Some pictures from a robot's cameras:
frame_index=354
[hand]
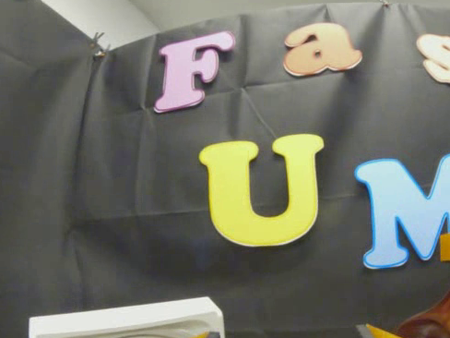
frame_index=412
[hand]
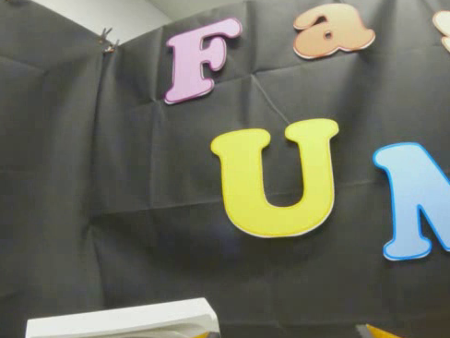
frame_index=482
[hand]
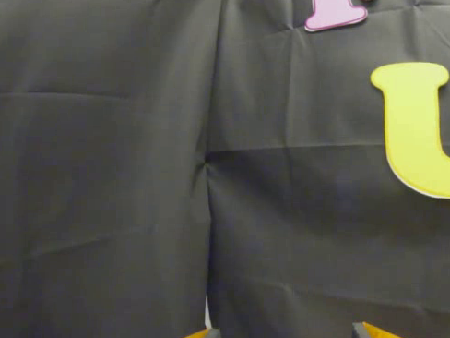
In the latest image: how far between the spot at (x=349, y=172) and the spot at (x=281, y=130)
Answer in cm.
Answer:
~22.4 cm
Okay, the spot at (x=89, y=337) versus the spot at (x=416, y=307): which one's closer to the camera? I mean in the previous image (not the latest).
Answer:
The spot at (x=89, y=337)
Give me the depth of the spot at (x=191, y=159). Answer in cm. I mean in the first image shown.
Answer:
~89.5 cm
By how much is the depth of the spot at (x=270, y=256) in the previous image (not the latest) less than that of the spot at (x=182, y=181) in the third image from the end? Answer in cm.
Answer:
15.7 cm
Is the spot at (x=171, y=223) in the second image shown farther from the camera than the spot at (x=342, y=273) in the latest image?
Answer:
Yes
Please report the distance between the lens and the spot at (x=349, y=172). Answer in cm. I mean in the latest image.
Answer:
~60.4 cm
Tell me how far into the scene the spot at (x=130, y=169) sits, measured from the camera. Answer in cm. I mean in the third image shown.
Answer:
~73.2 cm
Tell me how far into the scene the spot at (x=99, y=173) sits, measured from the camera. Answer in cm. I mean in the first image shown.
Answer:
~96.6 cm
